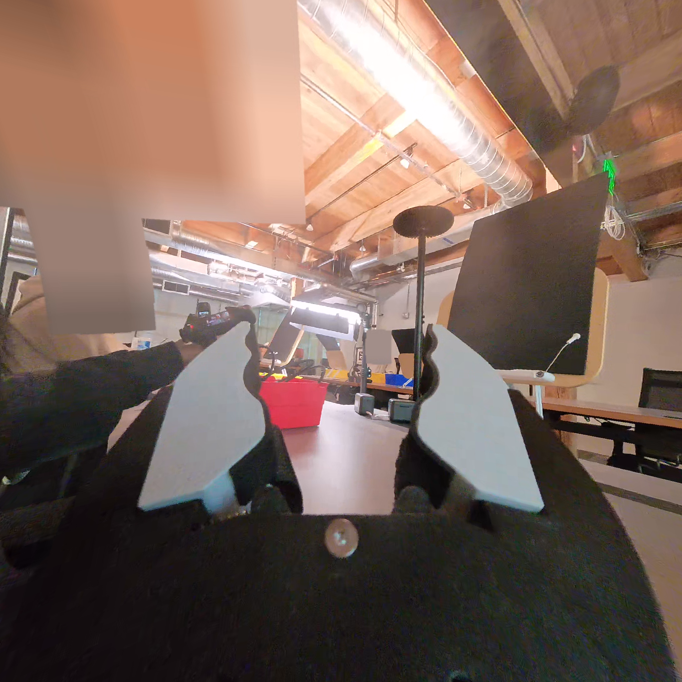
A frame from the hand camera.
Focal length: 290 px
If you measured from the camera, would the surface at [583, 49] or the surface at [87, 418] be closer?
surface at [87, 418]

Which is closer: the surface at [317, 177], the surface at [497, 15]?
surface at [497, 15]

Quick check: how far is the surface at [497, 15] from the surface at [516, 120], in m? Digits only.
0.54

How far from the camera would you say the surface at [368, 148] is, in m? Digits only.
2.88

